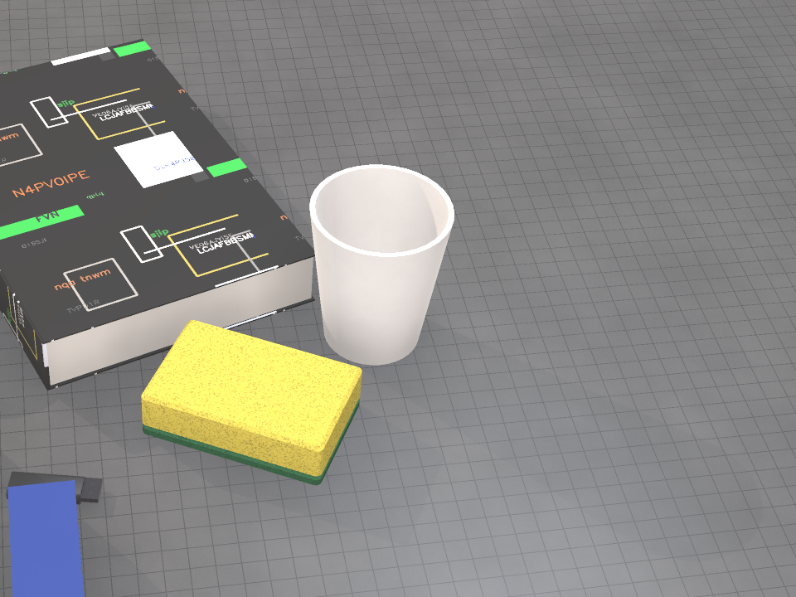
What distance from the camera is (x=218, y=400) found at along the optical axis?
85.0cm

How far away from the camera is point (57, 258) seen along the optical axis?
35.92 inches

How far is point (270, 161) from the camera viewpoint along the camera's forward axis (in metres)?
1.050

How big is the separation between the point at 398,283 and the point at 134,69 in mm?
287

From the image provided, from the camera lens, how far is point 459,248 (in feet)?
3.282

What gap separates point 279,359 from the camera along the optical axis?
87.6 centimetres

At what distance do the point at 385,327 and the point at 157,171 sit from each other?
0.605ft

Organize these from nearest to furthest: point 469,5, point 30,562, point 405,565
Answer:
point 30,562 → point 405,565 → point 469,5

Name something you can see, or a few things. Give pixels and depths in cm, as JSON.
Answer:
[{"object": "cup", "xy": [376, 284], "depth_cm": 86.7}]

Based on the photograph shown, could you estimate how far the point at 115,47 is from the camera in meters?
1.069

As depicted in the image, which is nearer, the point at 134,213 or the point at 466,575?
the point at 466,575

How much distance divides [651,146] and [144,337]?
38.4cm

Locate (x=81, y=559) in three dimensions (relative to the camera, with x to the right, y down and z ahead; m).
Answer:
(-0.156, 0.128, 0.804)

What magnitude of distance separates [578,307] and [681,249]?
0.091 meters

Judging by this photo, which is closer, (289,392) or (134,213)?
(289,392)

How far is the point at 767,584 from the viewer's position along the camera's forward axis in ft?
2.705

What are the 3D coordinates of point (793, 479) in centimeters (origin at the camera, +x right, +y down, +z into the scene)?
(21.3, 9.7, 87.9)

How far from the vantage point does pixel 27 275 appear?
90.0 cm
